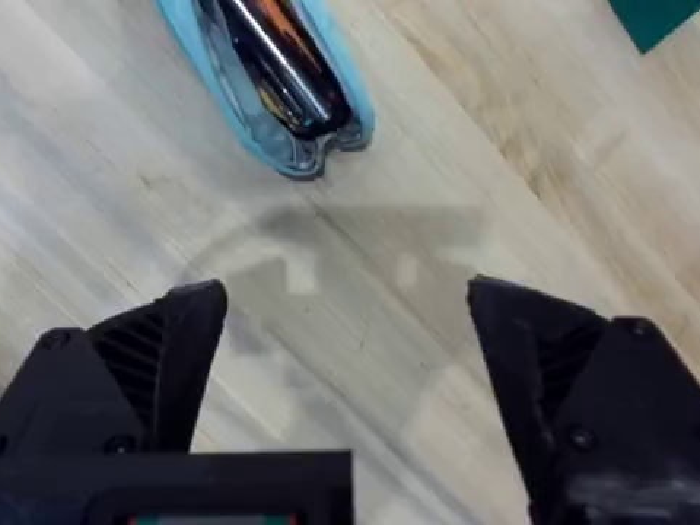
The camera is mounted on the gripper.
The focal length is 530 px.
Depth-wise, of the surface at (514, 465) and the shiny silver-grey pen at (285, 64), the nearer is the shiny silver-grey pen at (285, 64).
